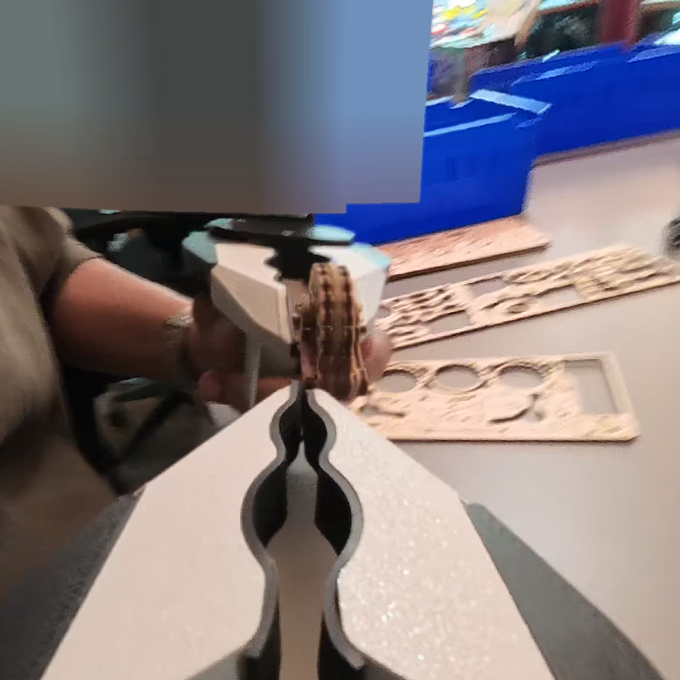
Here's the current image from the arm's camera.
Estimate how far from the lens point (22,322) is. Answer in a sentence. The z-distance from the camera to point (22,322) is 31 centimetres.
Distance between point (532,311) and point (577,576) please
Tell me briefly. Straight-line distance, point (532,311) to point (577,576): 26 centimetres.
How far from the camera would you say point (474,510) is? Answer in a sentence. The camera is separated from point (474,510) by 9 centimetres.
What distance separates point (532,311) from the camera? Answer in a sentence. Looking through the camera, point (532,311) is about 47 centimetres away.
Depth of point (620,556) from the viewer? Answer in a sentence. The distance between the lens and point (620,556) is 25 centimetres.
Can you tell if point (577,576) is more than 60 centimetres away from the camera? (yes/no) no
